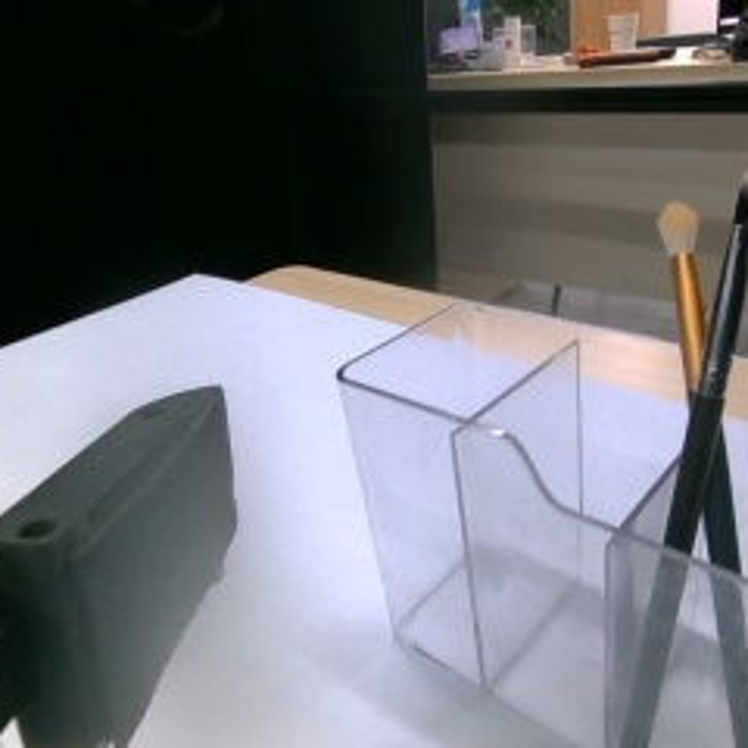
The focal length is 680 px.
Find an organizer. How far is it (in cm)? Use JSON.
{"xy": [515, 465], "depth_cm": 15.2}
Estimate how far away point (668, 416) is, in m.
0.19
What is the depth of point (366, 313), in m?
0.55
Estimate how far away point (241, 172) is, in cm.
150.7
